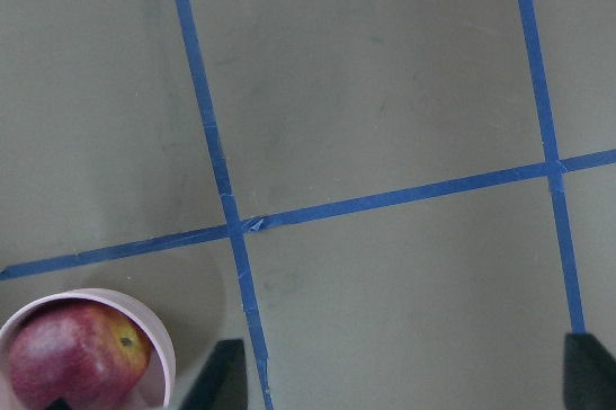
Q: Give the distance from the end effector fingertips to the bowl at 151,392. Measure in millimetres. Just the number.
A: 288
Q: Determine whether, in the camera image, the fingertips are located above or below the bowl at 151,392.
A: above
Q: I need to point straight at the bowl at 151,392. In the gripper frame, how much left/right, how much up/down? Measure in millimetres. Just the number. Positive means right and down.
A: [-165, 129]
